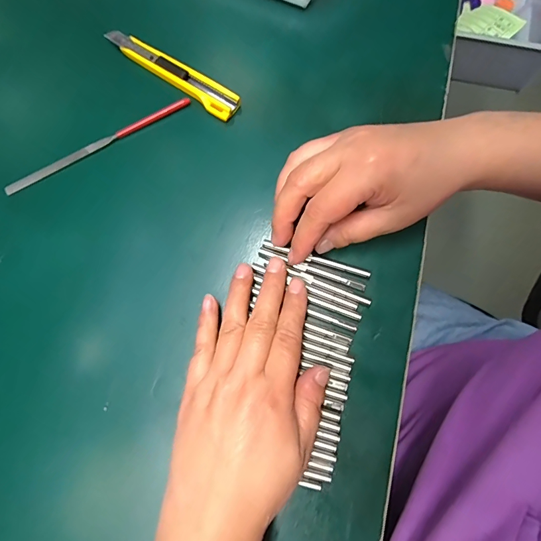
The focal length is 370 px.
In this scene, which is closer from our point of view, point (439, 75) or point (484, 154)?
point (484, 154)

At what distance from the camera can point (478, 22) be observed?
15.45 inches

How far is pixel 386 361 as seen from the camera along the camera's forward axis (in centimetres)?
25.2

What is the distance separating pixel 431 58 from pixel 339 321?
239 mm

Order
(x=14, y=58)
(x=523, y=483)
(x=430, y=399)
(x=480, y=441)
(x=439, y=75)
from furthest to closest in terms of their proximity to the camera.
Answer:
(x=14, y=58) → (x=430, y=399) → (x=439, y=75) → (x=480, y=441) → (x=523, y=483)

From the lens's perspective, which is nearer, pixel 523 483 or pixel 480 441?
pixel 523 483

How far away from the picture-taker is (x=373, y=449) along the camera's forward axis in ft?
0.778

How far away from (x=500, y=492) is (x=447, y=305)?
0.275 meters

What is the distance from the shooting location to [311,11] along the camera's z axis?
1.061 ft

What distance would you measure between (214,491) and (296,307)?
4.42 inches

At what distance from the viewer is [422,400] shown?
0.349 metres

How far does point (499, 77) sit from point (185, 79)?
313 millimetres

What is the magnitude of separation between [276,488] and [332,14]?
1.192 feet

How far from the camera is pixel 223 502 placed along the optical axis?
18.8 centimetres

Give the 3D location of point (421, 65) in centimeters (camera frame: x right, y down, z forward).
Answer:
(12.9, -17.4, 31.7)

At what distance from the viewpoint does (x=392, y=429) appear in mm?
241

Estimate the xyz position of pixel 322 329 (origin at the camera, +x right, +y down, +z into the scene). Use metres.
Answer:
(0.035, 0.040, 0.254)

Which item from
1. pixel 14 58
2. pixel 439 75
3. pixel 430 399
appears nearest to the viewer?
pixel 439 75

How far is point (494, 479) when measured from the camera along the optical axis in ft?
0.645

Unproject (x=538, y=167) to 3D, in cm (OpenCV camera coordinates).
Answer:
(17.0, -6.6, 23.6)

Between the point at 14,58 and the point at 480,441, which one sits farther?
the point at 14,58

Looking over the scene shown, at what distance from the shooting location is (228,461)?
196 millimetres

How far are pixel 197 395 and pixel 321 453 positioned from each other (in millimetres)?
86
